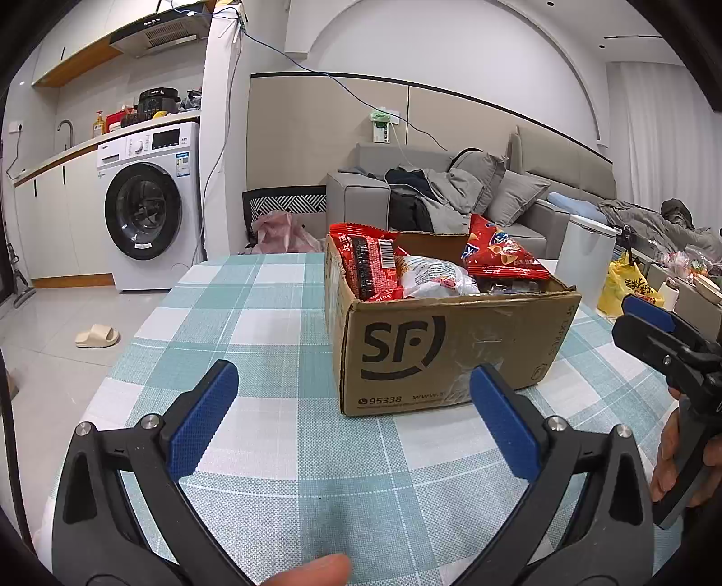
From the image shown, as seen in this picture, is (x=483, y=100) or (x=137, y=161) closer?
(x=137, y=161)

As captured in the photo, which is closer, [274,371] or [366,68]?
[274,371]

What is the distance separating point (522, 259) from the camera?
221 mm

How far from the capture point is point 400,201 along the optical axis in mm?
1110

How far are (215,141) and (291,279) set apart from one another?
3.442ft

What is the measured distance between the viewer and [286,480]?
0.485 feet

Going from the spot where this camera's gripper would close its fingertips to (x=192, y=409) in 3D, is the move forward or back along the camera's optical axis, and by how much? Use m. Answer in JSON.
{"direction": "back", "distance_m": 0.061}

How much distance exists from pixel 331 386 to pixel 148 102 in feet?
6.170

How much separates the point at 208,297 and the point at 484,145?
7.121 ft

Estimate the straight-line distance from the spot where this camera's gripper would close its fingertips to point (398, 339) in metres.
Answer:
0.048

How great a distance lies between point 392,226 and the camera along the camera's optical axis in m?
1.142

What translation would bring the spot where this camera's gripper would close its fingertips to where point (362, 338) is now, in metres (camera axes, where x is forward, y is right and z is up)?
(0.036, 0.005, 0.001)

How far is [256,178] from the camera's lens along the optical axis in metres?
1.663

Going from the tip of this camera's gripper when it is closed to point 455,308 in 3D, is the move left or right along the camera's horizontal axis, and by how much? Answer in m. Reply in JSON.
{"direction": "right", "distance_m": 0.062}

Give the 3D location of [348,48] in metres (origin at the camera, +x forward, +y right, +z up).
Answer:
(1.395, -0.043, 1.595)

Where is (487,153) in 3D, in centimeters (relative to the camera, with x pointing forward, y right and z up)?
(130.7, 73.6, 71.8)

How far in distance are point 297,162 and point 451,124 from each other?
1132 millimetres

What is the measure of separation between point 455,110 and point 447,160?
442 millimetres

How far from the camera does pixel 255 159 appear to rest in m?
1.609

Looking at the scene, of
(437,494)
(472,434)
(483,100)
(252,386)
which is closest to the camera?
(437,494)

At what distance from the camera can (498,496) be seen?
0.424ft

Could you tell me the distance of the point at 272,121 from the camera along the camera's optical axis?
1.519 meters

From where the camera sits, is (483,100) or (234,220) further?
(483,100)

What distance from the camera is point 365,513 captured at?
0.129m

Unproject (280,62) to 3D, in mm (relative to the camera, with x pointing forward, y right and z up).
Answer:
(1365, -492, 1459)

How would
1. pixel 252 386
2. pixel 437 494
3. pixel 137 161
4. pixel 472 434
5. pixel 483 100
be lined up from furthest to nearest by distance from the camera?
pixel 483 100, pixel 137 161, pixel 252 386, pixel 472 434, pixel 437 494

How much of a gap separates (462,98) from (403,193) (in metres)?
1.163
